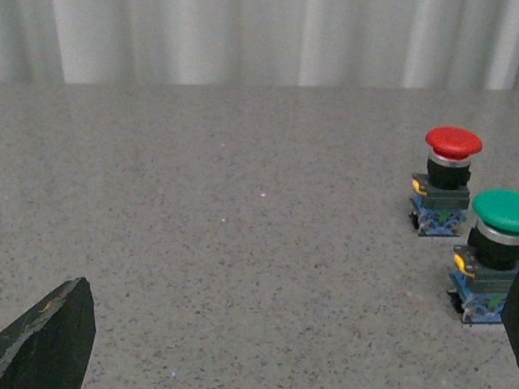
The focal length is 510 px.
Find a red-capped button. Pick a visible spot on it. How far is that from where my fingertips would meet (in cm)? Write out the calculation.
Where the fingertips would meet: pixel (289, 290), depth ≈ 10.2 cm
Red-capped button: pixel (452, 143), depth ≈ 34.9 cm
Forward = object depth − fingertip depth = 34.9 − 10.2 = 24.7 cm
Right of the fingertips ≈ 13.5 cm
Down from the fingertips ≈ -4.9 cm
Total distance = √(forward² + right² + down²) = √(24.7² + 13.5² + (-4.9)²) = 28.6 cm
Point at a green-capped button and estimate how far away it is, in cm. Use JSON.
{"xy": [508, 210], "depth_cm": 27.6}
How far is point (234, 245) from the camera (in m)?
0.37
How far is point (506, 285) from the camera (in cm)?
28.7
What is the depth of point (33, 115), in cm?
59.1
